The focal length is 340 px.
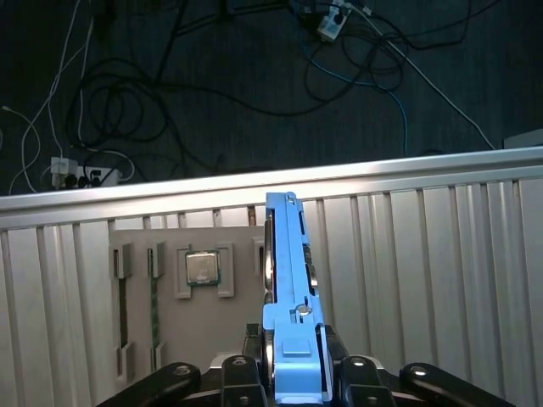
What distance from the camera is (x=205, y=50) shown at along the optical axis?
1204 mm

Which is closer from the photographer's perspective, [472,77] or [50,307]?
[50,307]

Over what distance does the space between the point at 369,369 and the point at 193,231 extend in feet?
0.977

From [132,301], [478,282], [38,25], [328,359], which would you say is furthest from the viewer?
[38,25]

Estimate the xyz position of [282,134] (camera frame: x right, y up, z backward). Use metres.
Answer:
(0.039, 0.267, -1.223)

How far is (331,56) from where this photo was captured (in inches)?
48.35

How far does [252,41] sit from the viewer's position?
121.1cm

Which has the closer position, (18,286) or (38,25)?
(18,286)

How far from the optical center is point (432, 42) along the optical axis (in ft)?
4.088

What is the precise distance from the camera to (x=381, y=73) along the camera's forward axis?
1.239 metres

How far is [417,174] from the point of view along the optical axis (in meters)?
0.394

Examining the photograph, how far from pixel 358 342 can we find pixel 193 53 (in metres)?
1.146

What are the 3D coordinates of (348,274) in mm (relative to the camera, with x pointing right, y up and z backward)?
(90, -78, -391)

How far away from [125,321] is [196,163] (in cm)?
89.3

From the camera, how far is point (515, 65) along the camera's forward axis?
1266 millimetres

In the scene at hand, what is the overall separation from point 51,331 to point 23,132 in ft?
3.663

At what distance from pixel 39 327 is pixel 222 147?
0.912 meters

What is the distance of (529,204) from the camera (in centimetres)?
40.0

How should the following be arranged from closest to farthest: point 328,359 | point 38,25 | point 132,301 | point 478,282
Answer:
point 328,359, point 132,301, point 478,282, point 38,25

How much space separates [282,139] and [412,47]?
60.3cm

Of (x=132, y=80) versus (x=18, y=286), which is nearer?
(x=18, y=286)

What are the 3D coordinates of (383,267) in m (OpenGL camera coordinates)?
(0.132, -0.070, -0.392)

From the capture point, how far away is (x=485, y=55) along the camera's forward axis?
4.131ft
